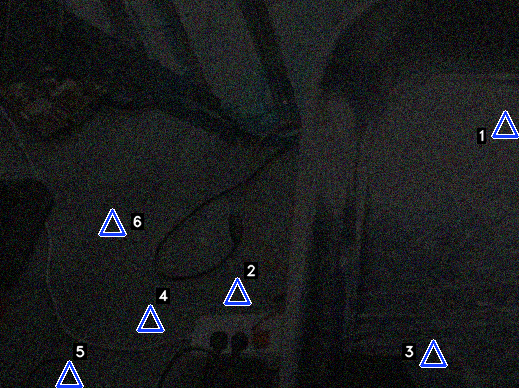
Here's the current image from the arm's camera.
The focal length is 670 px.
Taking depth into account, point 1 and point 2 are 1.2m apart.
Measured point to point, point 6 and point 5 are 0.4m apart.
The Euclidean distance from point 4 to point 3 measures 1.2m.
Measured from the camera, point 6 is 1.6m away.
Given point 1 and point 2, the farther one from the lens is point 2.
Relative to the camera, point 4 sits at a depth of 1.3m.
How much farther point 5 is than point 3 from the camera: 1.2m.
